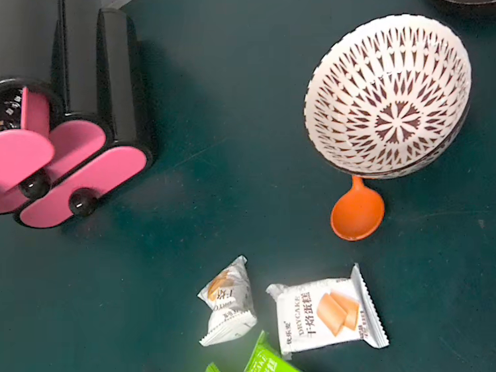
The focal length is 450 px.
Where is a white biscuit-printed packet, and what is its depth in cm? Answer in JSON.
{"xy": [326, 313], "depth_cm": 33.3}
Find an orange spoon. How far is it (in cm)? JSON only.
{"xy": [357, 214], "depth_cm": 35.1}
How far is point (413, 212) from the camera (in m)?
0.333
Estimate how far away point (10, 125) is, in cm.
39.6
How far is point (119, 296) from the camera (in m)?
0.462
